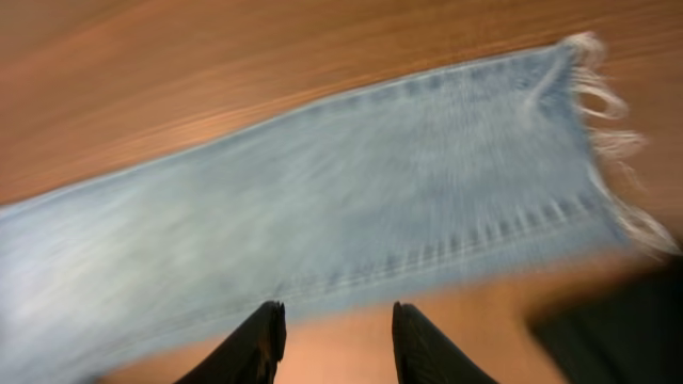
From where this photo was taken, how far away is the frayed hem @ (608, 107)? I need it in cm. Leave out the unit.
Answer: 20.7
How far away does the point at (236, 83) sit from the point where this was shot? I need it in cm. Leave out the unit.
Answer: 31.1
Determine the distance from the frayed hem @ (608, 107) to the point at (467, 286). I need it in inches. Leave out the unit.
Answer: 5.6
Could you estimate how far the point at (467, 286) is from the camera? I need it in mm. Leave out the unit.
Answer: 237
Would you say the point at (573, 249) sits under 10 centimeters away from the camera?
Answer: No
